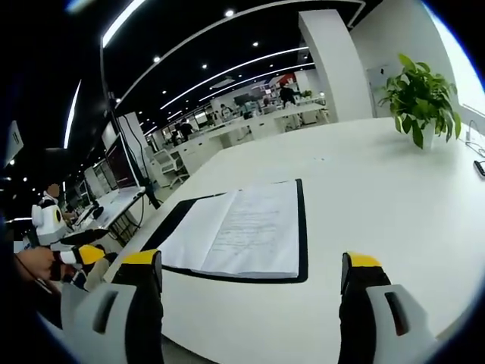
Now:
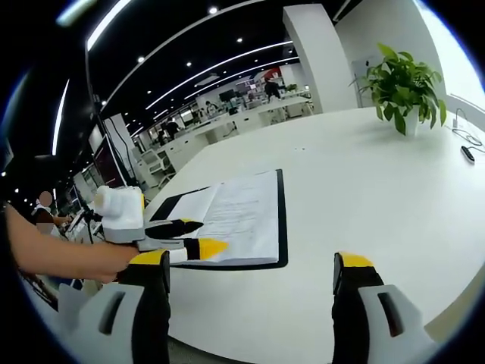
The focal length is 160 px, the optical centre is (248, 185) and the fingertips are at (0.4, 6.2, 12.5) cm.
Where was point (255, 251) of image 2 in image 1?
[275, 265]
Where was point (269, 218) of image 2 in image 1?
[290, 231]
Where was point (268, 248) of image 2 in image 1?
[289, 262]
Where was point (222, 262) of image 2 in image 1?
[240, 274]
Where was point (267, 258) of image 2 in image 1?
[287, 272]
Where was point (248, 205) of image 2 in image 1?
[267, 216]
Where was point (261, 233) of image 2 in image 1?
[282, 246]
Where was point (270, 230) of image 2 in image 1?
[291, 244]
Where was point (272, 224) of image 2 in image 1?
[293, 237]
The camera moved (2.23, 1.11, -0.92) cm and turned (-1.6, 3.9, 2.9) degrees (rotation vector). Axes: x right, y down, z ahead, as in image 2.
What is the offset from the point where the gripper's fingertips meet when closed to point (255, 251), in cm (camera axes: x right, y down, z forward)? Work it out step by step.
Same point in image 1: (275, 265)
Lens distortion: too large to triangulate
Depth by eye ≈ 25.0 cm
Right of the camera ≈ 1.1 cm
Down from the camera ≈ 11.0 cm
Offset = (right, down, depth) - fingertips = (1.1, 11.0, 25.0) - (0.4, 6.2, 12.5) = (0.7, 4.8, 12.5) cm
Between the fingers? no
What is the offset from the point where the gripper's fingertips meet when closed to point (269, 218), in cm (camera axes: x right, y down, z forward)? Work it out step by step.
Same point in image 1: (290, 231)
Lens distortion: too large to triangulate
Depth by eye ≈ 31.1 cm
Right of the camera ≈ 4.1 cm
Down from the camera ≈ 6.6 cm
Offset = (right, down, depth) - fingertips = (4.1, 6.6, 31.1) - (0.4, 6.2, 12.5) = (3.7, 0.4, 18.6) cm
Between the fingers? no
